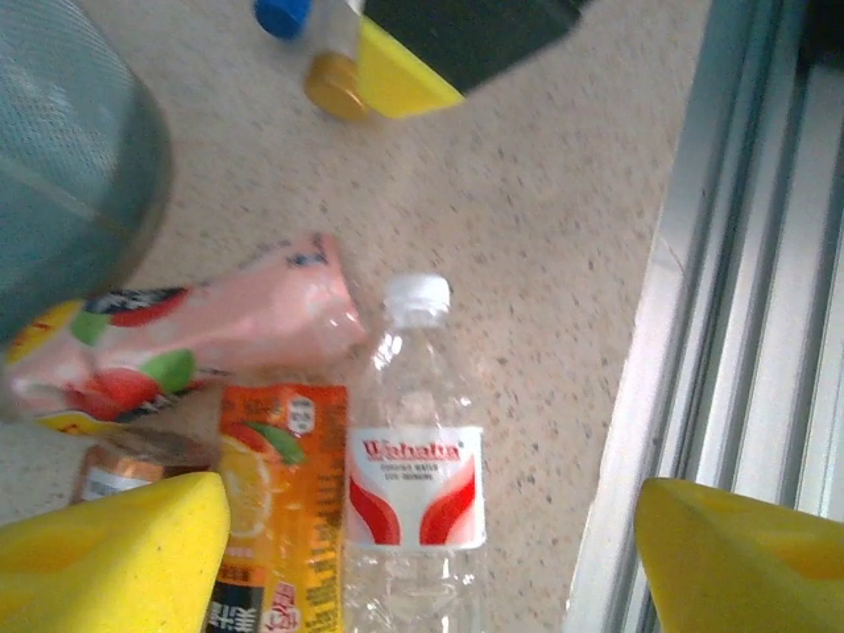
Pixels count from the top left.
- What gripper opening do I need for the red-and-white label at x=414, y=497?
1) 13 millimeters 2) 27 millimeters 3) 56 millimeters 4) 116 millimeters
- 3
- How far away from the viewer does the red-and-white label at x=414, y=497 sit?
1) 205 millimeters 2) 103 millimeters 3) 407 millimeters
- 1
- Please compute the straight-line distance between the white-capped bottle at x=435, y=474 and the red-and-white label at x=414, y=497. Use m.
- 0.012 meters.
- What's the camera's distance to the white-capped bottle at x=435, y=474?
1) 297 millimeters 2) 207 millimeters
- 2
